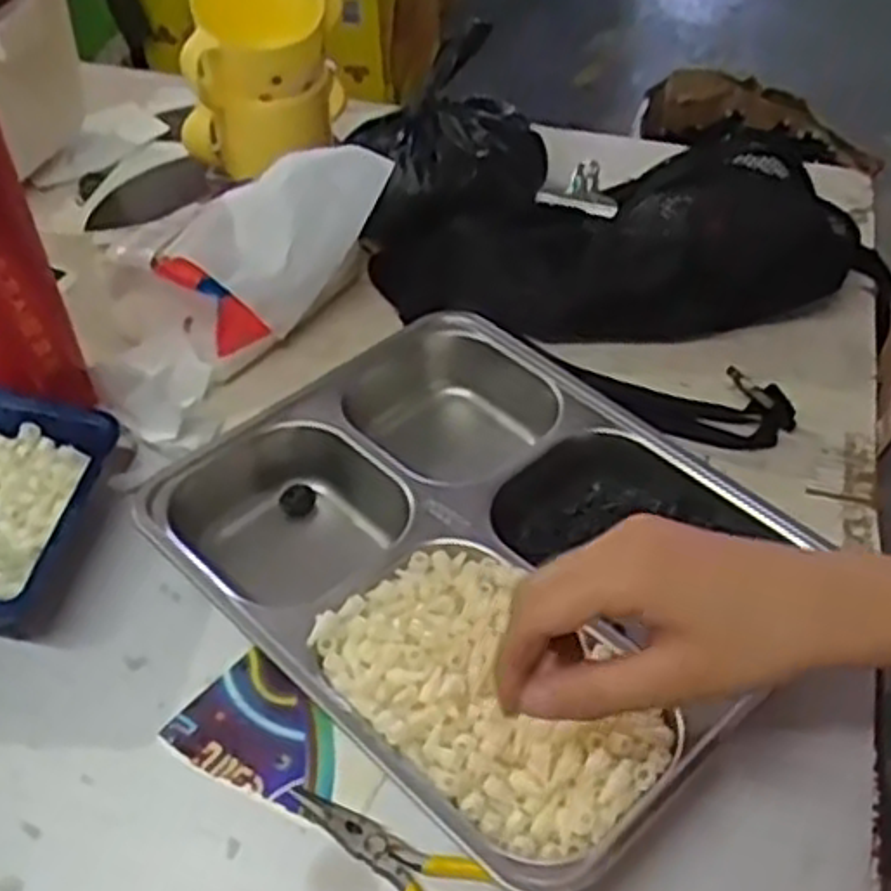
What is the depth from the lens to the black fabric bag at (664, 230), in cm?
61.4
